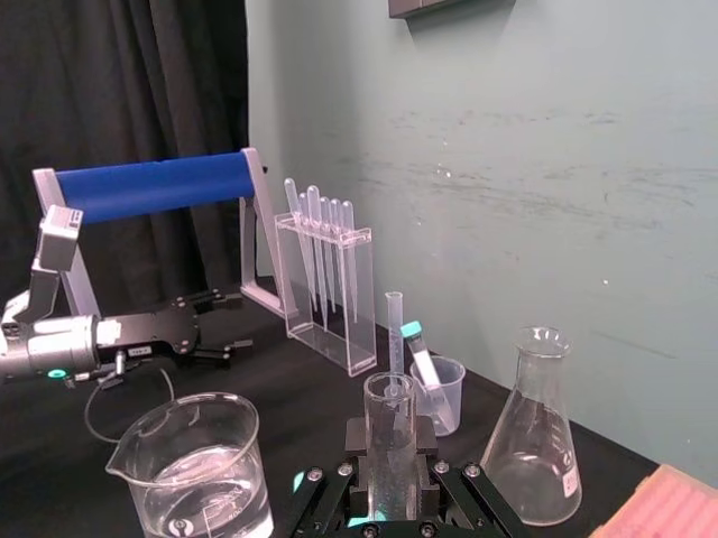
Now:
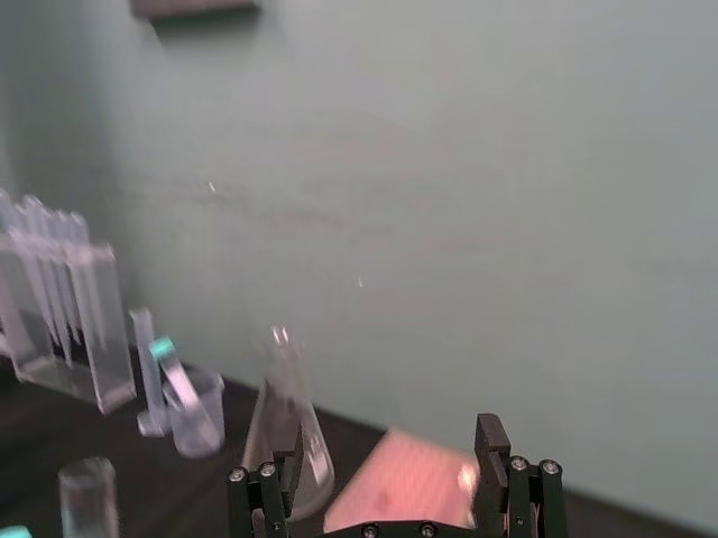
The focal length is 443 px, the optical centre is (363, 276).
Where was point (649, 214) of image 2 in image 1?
out of view
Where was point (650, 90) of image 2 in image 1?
out of view
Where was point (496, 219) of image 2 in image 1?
out of view
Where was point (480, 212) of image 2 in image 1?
out of view
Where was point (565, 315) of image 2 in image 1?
out of view
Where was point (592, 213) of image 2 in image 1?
out of view
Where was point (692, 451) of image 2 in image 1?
out of view
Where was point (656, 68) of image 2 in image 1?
out of view
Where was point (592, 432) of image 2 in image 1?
out of view
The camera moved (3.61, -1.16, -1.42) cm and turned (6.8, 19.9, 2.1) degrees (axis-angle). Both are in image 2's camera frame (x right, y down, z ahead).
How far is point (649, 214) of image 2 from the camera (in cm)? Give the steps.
Match in image 1: out of view, so can't triangulate
Estimated depth ≈ 50.5 cm
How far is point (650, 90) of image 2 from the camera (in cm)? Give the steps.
Match in image 1: out of view, so can't triangulate
Estimated depth ≈ 47.2 cm
